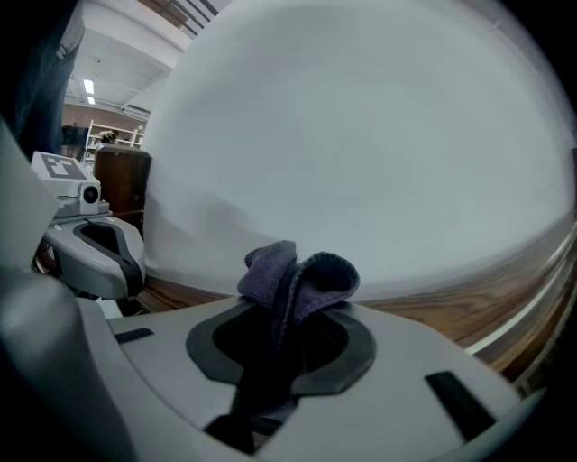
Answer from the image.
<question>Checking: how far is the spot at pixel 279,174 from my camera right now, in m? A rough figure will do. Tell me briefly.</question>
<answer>The depth of the spot at pixel 279,174 is 0.16 m.</answer>
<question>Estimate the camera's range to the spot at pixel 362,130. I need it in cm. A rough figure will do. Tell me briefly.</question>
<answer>Measured from the camera, the spot at pixel 362,130 is 13 cm away.</answer>
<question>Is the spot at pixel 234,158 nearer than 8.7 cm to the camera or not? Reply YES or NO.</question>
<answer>NO</answer>
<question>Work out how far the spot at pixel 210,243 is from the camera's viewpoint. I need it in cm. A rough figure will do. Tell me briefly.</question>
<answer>The camera sees the spot at pixel 210,243 at a depth of 20 cm.</answer>
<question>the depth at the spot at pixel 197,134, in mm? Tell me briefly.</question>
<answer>The depth of the spot at pixel 197,134 is 185 mm.</answer>
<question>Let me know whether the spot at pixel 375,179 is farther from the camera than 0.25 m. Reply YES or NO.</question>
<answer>NO</answer>
